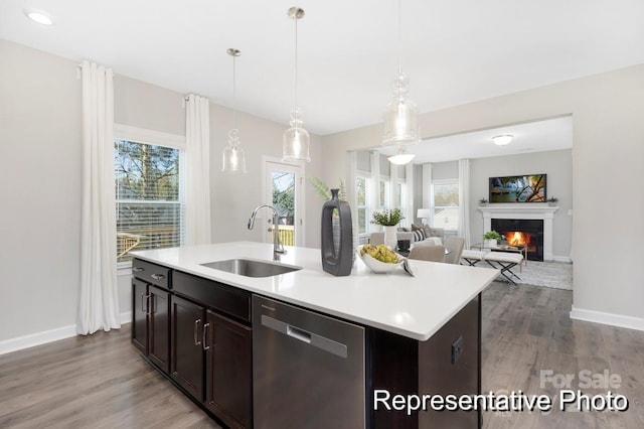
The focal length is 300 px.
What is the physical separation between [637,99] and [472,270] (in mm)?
3139

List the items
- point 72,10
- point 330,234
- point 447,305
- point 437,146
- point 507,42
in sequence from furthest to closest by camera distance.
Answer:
point 437,146 > point 507,42 > point 72,10 > point 330,234 > point 447,305

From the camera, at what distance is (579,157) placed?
346cm

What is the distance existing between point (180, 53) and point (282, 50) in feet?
3.33

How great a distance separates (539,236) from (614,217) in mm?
5149

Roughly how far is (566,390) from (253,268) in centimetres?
246

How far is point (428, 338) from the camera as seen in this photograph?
0.96 meters

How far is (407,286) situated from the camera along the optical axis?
4.78 feet

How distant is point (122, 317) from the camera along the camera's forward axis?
3.40 metres

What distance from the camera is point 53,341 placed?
2.92 metres

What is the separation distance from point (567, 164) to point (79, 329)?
32.3 ft

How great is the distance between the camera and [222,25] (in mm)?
2508

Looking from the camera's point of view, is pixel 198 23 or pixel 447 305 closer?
pixel 447 305

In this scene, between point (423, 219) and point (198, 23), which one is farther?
point (423, 219)

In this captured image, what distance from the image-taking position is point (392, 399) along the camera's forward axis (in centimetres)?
103

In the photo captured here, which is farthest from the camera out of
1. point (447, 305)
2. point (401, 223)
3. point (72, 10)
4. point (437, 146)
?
point (401, 223)

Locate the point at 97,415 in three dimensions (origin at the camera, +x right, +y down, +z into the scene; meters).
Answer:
(-1.39, 1.24, 1.85)

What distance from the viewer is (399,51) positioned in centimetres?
281

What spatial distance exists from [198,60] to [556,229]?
28.6 feet

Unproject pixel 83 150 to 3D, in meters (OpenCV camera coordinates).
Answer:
(-2.44, -0.65, 3.06)

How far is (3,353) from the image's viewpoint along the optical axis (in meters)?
2.66

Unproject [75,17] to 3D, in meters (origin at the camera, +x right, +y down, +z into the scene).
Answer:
(-1.97, -1.57, 2.40)

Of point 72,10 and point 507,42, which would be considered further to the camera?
point 507,42
